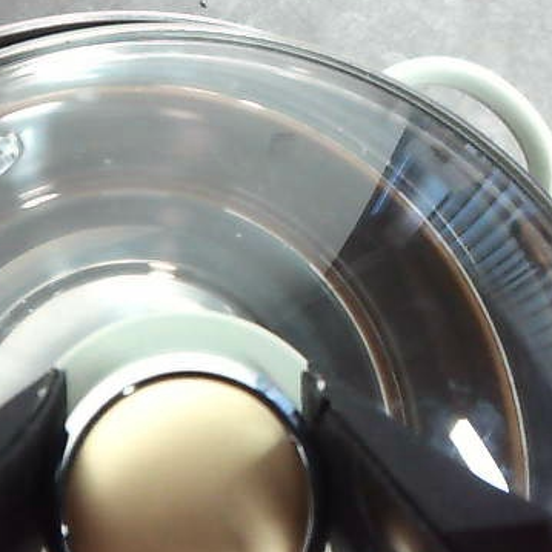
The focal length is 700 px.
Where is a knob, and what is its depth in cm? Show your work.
Position in the image: (188, 497)
Edge pixels: (60, 464), (314, 464)
Apparent size = 314 - 60 = 254 px
True size ~ 3.9 cm
Depth = focal length * true size / apparent size = 700 * 3.9 / 254 = 10.7 cm
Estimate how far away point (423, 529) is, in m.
0.081
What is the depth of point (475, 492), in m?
0.085
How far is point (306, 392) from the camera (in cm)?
12.4
